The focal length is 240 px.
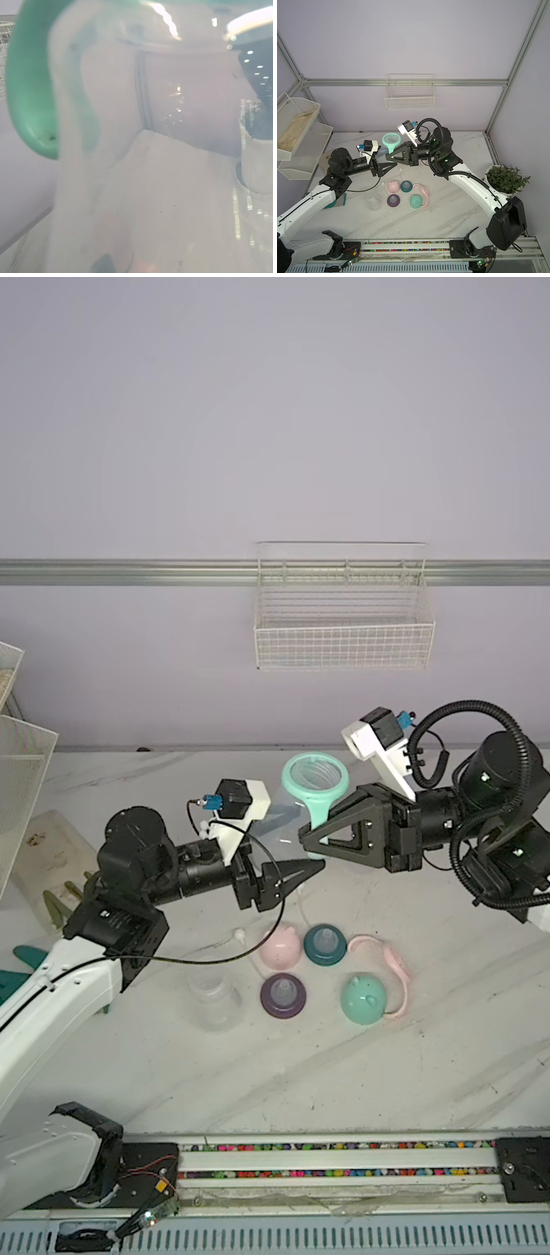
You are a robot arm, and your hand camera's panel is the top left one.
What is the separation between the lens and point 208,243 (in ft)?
0.478

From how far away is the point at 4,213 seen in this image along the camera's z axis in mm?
609

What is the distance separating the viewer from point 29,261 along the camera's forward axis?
1.797 feet

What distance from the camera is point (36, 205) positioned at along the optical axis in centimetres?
66.6

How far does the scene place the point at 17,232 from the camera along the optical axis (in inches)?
25.13

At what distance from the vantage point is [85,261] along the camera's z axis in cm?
8.0

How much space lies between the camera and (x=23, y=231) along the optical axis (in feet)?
2.093
